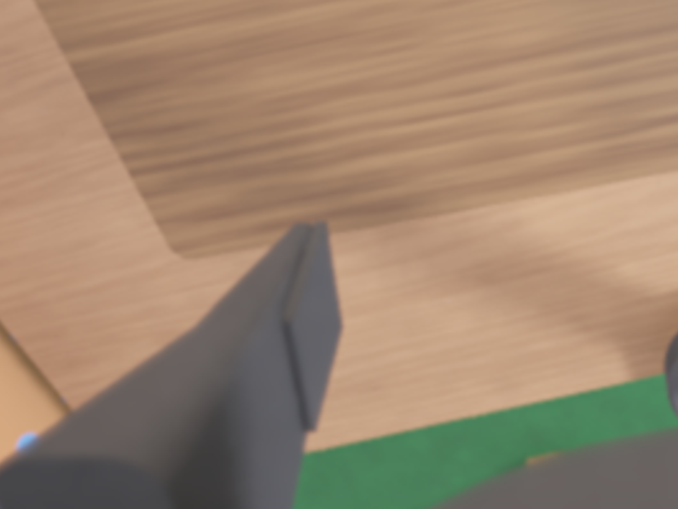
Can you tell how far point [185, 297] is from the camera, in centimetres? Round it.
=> 53 cm
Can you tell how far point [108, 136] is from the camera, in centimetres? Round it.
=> 47 cm
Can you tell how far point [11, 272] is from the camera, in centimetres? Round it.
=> 54 cm
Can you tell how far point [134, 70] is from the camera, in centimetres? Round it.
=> 45 cm
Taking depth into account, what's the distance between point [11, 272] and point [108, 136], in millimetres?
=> 110 mm
